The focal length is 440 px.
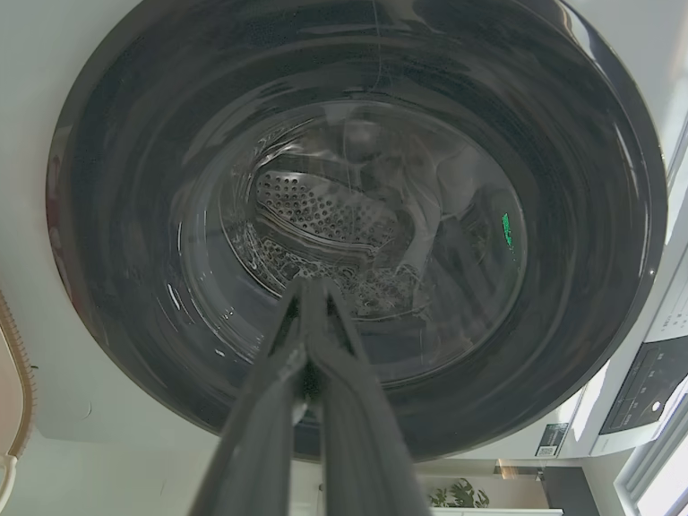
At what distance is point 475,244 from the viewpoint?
1.257ft

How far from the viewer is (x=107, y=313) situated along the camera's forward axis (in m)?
0.386

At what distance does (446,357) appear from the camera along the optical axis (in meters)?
0.438

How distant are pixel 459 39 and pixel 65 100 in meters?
0.257

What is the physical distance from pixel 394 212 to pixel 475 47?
0.502ft

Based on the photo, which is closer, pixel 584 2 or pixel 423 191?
pixel 584 2

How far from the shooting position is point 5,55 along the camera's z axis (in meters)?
0.292

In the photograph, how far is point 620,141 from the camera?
28.6cm

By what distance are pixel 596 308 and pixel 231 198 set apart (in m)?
0.308

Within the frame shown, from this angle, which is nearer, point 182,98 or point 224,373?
point 182,98

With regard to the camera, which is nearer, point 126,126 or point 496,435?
point 126,126

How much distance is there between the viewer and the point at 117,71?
0.899 feet

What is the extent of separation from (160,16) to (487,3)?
19.0 cm

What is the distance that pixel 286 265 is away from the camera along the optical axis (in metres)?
0.437

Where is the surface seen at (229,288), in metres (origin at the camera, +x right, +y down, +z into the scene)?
(-0.115, 0.031, 0.431)

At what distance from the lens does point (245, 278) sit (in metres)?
0.435

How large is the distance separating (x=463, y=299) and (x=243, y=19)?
0.291 m

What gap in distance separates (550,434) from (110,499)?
822 millimetres

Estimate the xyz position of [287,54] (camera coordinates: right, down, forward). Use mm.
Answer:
(-37, -132, 286)

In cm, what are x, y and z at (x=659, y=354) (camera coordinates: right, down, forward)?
(31.6, 9.7, 45.5)

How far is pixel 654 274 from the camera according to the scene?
0.330m
